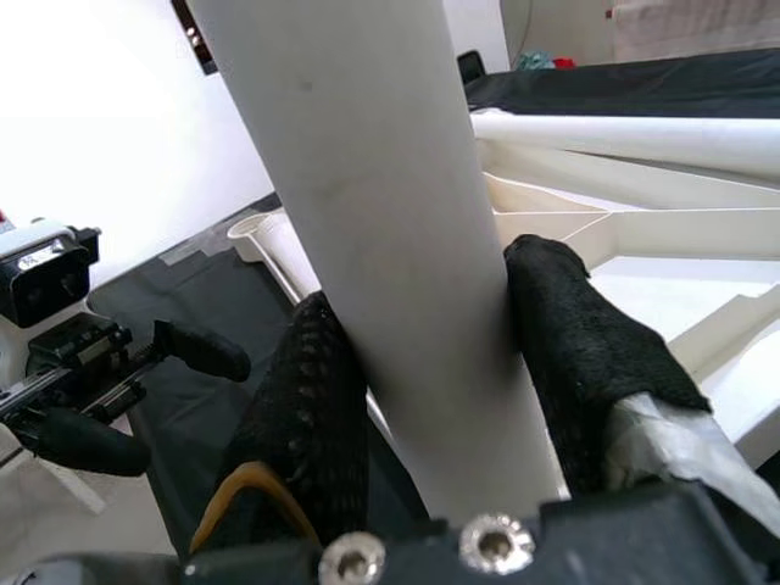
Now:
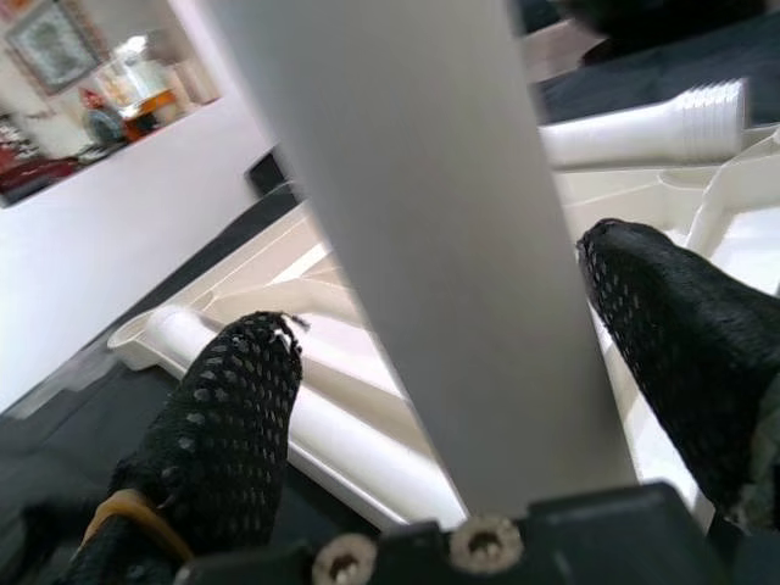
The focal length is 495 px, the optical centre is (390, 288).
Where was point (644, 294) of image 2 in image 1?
on the gripper
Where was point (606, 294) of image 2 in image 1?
on the gripper
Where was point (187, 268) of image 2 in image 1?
hidden
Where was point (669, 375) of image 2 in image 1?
on the gripper
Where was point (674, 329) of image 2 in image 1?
on the gripper
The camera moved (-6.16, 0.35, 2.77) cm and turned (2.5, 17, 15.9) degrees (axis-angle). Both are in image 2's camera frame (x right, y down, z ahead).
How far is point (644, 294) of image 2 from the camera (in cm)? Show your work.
In image 1: it moves with the camera, so can't triangulate
Depth by eye ~ 7.8 cm
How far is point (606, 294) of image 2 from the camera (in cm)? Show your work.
In image 1: it moves with the camera, so can't triangulate
Depth by eye ~ 8.7 cm
